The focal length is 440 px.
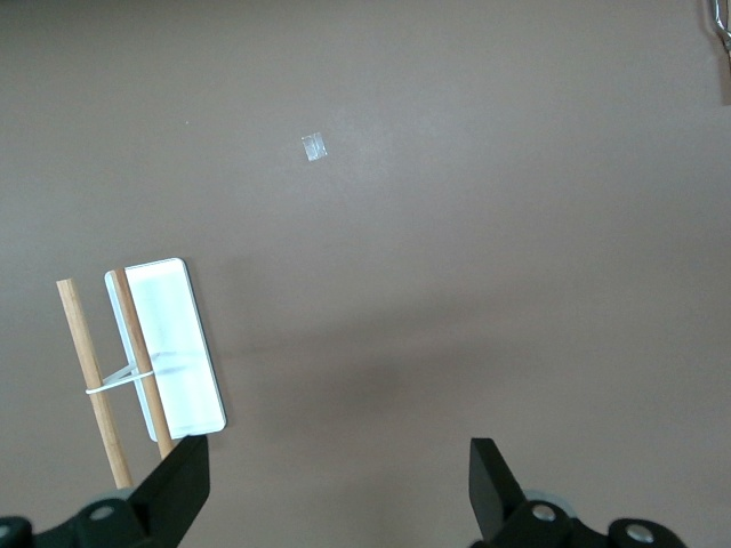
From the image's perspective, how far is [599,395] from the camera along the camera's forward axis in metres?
0.583

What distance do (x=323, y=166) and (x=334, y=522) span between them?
1.598 feet

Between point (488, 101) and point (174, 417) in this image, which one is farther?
point (174, 417)

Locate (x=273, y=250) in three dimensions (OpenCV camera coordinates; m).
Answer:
(-0.122, -0.036, 0.564)

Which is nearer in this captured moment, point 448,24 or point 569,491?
point 448,24

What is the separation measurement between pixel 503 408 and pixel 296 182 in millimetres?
400

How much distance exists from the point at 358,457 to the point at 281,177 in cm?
38.5

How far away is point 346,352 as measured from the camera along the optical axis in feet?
1.909

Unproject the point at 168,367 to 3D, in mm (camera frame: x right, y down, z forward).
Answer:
(-266, 117, 585)

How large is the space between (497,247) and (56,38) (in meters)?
0.597

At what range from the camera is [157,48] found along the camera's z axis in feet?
1.743

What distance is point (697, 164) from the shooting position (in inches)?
21.20

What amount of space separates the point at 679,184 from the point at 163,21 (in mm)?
659

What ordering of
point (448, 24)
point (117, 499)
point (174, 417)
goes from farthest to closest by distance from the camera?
1. point (174, 417)
2. point (448, 24)
3. point (117, 499)

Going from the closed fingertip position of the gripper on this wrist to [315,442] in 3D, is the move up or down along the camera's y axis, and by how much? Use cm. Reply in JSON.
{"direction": "down", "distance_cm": 16.0}

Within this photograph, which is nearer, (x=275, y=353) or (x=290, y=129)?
(x=290, y=129)

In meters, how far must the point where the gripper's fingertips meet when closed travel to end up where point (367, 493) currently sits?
0.505

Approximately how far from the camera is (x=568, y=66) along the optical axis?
0.525 metres

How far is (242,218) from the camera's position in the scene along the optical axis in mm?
559

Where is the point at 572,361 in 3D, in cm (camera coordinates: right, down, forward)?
(26.7, 10.8, 57.7)

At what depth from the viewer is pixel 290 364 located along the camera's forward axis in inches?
23.06

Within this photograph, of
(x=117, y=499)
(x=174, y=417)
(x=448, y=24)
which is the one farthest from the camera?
(x=174, y=417)

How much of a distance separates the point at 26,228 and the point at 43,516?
0.409 m

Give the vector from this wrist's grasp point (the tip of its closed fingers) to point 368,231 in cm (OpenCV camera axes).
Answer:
(0.9, -12.2, 39.4)

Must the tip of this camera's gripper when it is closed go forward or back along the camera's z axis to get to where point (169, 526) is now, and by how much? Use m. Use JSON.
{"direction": "back", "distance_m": 0.042}

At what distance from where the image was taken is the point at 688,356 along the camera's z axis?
0.573m

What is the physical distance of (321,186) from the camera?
21.71 inches
